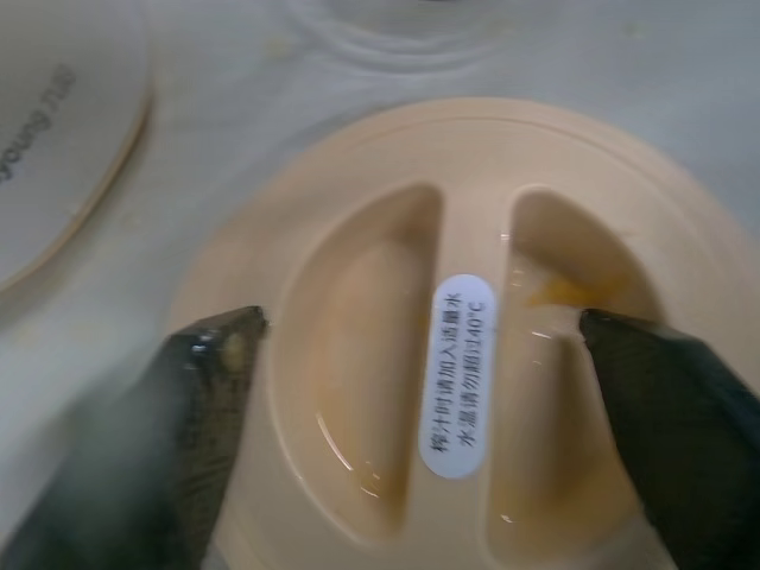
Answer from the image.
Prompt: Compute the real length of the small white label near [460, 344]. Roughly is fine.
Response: 4 cm, roughly.

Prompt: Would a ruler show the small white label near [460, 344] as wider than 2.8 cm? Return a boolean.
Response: false

